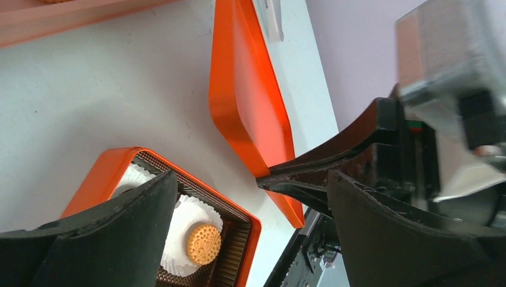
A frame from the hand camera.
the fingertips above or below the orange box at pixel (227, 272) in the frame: above
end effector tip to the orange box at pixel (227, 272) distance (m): 0.230
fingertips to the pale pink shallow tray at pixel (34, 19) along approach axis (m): 0.102
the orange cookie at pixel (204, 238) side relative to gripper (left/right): left
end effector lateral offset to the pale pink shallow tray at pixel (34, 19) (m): 0.154 left
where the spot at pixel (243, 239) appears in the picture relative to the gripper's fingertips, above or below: below
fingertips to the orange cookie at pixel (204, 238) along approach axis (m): 0.031
